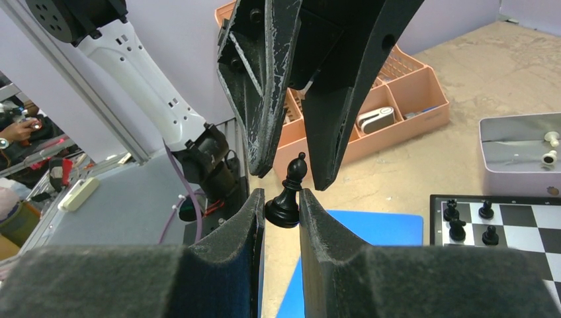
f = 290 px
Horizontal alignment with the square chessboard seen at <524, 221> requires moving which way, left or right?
Should be right.
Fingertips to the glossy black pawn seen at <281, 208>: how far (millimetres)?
It measures 16 millimeters.
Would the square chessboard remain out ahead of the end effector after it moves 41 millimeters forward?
yes
